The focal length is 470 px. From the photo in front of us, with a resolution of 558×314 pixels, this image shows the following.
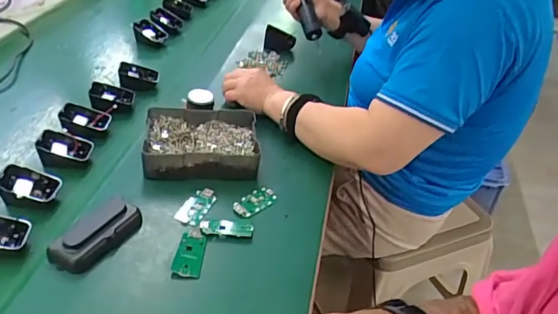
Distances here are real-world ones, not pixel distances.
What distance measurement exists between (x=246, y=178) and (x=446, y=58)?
31.2cm

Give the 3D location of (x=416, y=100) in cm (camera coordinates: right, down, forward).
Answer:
(18.3, -7.6, 62.4)

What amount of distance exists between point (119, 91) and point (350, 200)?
44.9cm

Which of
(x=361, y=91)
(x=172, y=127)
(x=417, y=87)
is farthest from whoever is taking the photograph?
(x=361, y=91)

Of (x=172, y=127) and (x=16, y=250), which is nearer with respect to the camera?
(x=16, y=250)

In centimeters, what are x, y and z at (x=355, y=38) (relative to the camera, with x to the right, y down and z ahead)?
(16.3, -25.4, 100.6)

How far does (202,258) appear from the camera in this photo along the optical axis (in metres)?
0.55

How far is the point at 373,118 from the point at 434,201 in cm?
24.9

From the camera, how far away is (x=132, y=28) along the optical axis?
3.281 feet

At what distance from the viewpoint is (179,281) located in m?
0.52

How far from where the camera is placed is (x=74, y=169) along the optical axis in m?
0.66

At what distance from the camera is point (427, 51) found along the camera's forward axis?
621mm

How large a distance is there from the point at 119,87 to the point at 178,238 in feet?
1.16

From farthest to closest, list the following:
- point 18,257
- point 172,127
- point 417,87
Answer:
1. point 172,127
2. point 417,87
3. point 18,257

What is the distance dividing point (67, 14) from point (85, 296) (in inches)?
34.73

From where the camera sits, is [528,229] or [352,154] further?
[528,229]

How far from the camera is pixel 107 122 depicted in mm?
733

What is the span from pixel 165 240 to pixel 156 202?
72mm

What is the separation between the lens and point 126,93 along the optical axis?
0.81m

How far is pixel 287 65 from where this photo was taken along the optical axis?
3.220 feet

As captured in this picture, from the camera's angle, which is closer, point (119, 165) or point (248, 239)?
point (248, 239)

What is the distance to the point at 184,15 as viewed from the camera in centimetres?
111.6

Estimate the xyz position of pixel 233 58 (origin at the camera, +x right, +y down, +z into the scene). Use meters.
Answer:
(-0.093, -0.202, 0.965)
